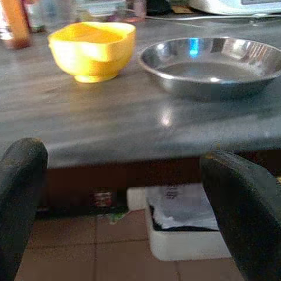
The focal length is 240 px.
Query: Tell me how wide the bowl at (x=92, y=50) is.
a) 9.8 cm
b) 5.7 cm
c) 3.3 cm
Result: a)
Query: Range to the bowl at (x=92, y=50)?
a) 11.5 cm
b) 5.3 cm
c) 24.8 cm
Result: c)
